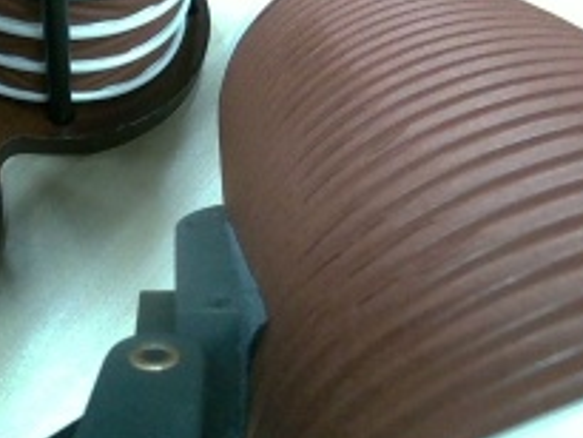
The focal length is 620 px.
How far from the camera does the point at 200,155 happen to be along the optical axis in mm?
200

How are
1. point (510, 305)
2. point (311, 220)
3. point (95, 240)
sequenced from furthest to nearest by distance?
1. point (95, 240)
2. point (311, 220)
3. point (510, 305)

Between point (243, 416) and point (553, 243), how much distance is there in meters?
0.043

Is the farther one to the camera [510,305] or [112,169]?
[112,169]

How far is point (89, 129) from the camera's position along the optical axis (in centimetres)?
17.9

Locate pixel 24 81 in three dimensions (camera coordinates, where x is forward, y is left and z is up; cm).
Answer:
(16.6, 7.6, 4.0)

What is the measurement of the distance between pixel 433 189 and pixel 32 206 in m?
0.138

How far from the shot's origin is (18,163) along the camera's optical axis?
0.584 feet

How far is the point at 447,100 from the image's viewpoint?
0.263 ft

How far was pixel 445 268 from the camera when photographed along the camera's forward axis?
6.6cm

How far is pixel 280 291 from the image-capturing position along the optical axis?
8.2cm

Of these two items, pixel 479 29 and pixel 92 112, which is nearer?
pixel 479 29

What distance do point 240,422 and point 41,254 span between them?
0.111 m

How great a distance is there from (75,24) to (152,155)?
54 mm

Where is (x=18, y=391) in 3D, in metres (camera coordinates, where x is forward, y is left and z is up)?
(0.152, 0.072, -0.045)

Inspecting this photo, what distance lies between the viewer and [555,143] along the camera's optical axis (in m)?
0.071

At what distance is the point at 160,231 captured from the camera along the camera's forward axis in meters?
0.184

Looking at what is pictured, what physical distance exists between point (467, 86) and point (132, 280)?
121 mm

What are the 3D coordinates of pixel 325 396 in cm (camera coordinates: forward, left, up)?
(6.8, -0.3, -1.9)

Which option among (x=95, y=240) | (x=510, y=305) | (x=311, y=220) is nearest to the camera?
(x=510, y=305)

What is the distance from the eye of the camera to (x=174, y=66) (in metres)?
0.197

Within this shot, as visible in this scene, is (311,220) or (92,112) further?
(92,112)

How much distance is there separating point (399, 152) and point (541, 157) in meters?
0.015
